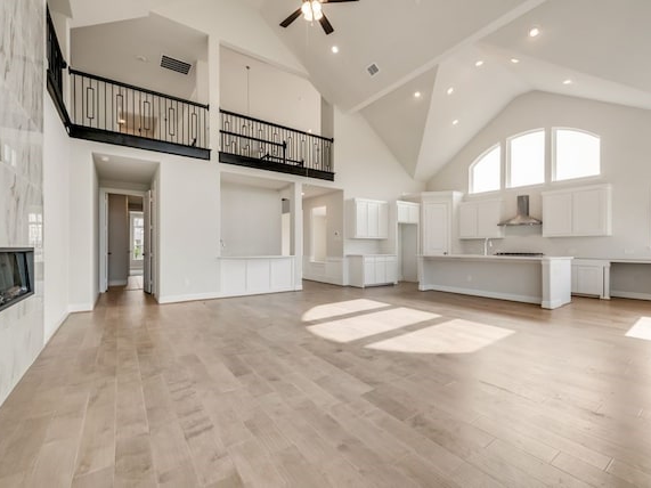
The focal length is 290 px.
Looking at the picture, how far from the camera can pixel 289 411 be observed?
1864mm

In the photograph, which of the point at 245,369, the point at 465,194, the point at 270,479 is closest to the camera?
the point at 270,479

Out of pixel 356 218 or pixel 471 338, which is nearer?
pixel 471 338

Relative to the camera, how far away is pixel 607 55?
4.92 metres

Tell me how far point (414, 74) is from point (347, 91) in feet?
5.78

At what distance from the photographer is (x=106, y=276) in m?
6.93

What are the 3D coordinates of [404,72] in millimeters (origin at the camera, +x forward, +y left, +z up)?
(6308, -1650, 3633)

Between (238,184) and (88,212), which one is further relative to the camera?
(238,184)

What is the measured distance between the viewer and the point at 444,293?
6.78 meters

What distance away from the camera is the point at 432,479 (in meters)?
1.32

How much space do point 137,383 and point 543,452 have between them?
8.65 ft

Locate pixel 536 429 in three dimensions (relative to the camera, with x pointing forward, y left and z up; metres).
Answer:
(1.73, -1.20, -1.06)

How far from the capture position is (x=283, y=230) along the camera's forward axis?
28.1 ft

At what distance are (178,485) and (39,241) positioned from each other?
2.84 m

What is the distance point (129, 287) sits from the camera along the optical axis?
747cm

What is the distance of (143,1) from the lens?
4349 millimetres

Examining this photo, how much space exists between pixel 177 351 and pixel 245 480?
1967 millimetres

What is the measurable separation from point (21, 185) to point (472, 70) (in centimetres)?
812

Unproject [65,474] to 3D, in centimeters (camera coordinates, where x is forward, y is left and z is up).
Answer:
(130, 119, -105)

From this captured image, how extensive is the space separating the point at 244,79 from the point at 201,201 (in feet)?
15.3

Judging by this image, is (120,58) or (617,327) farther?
(120,58)

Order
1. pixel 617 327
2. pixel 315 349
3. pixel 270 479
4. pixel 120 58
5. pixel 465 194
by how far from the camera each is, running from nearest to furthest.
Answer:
pixel 270 479 < pixel 315 349 < pixel 617 327 < pixel 120 58 < pixel 465 194

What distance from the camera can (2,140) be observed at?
196 cm
